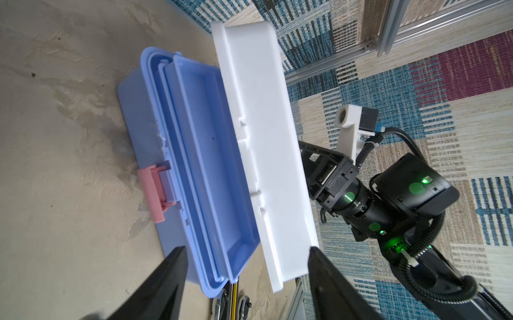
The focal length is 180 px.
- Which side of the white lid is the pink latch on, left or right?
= left
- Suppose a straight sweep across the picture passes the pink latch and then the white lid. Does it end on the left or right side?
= right
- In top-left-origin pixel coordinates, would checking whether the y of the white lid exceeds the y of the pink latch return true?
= no
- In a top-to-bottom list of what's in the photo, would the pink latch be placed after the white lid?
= yes
